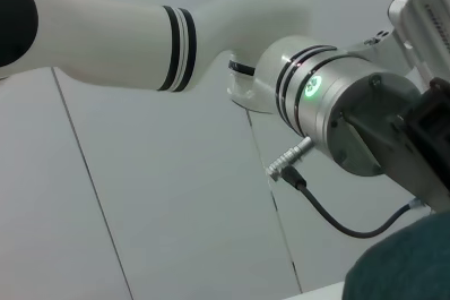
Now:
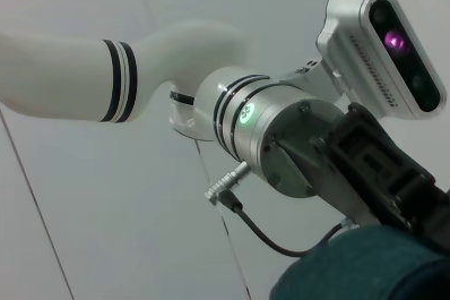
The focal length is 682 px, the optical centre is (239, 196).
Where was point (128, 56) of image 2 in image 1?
[188, 23]
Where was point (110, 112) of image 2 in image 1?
[167, 81]
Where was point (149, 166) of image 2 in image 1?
[201, 138]
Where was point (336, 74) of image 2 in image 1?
[407, 45]
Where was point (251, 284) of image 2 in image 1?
[298, 260]
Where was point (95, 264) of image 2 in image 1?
[144, 233]
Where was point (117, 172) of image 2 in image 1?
[168, 143]
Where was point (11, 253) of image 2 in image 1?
[63, 218]
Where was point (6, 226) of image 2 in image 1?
[58, 193]
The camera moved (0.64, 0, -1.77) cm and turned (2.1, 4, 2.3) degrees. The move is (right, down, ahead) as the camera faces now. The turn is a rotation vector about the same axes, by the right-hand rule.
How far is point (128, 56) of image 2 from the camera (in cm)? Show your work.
Same point in image 1: (188, 23)
Lens distortion: small
Without the rotation = (188, 23) rotated by (-2.1, -4, -2.3) degrees = (134, 51)
Parallax in x = 134 − 128 = 6 px, too small to triangulate
Estimated depth ≈ 49.3 cm
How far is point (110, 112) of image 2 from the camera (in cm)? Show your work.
Same point in image 1: (167, 81)
Lens distortion: small
Without the rotation = (167, 81) rotated by (-2.1, -4, -2.3) degrees = (115, 109)
Parallax in x = 115 − 110 = 5 px, too small to triangulate
Estimated depth ≈ 49.8 cm
